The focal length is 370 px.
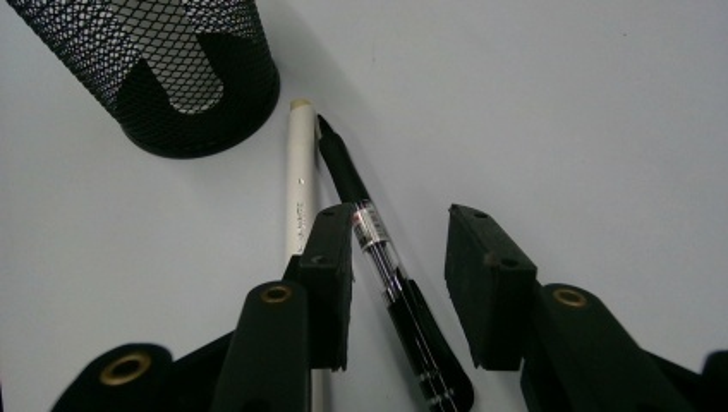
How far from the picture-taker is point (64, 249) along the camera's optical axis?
158 mm

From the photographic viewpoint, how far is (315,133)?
175mm

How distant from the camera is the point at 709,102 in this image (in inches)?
7.39

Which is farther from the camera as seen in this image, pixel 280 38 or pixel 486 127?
pixel 280 38

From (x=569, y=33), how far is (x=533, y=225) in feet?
0.42

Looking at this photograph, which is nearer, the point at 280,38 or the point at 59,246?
the point at 59,246

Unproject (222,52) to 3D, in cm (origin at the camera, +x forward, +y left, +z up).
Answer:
(15.4, 5.8, 6.3)

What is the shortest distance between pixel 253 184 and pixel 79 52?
7.9 cm

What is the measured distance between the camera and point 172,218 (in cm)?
16.4

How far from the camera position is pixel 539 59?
0.20 m

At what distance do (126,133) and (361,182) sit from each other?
0.385 feet

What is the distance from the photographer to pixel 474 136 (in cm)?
18.1

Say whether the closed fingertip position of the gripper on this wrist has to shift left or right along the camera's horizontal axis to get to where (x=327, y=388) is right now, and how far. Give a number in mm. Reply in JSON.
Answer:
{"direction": "left", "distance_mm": 22}

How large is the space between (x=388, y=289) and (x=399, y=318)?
0.01m

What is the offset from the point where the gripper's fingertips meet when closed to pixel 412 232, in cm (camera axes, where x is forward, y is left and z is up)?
(4.6, -1.2, -0.5)

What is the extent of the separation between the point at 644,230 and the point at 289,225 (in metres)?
0.15

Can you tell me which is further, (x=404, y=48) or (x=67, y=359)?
(x=404, y=48)

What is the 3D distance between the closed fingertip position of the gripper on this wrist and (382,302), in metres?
0.04

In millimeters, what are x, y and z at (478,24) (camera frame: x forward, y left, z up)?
(219, -67, 106)

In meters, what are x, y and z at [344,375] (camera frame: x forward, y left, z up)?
(0.133, 0.007, -0.061)

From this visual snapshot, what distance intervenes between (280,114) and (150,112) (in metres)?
0.06

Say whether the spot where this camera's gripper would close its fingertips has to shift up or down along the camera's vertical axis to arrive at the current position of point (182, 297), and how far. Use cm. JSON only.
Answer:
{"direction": "down", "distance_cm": 3.0}

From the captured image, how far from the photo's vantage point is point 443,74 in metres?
0.20

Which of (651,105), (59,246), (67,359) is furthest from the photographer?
(651,105)

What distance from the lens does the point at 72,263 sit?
0.15 metres

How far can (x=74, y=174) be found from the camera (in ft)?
0.58

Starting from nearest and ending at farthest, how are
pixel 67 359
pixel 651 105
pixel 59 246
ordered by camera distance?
pixel 67 359 → pixel 59 246 → pixel 651 105
